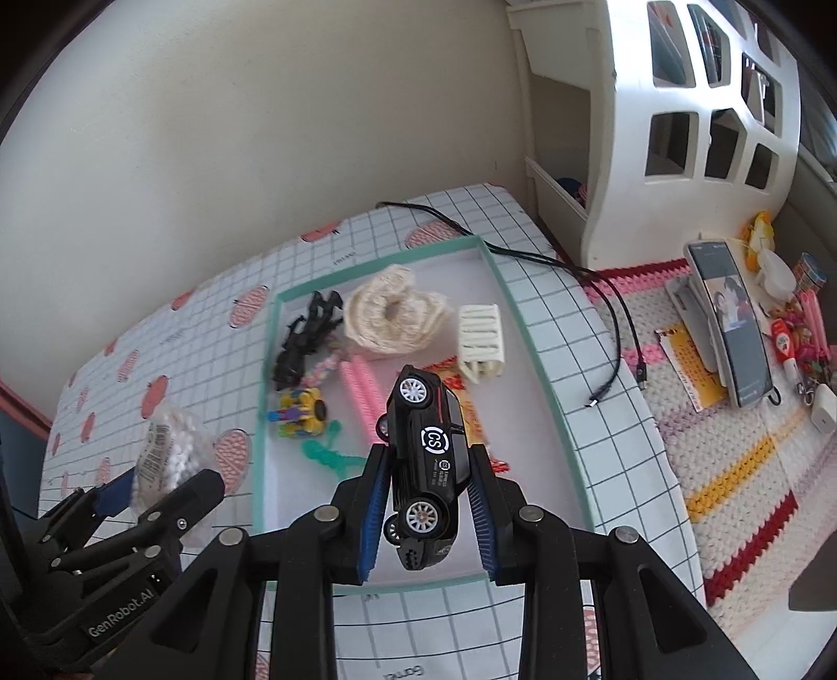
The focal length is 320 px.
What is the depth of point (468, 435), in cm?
20.6
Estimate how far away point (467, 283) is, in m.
0.309
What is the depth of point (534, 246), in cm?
32.5
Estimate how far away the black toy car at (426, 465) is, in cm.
10.9
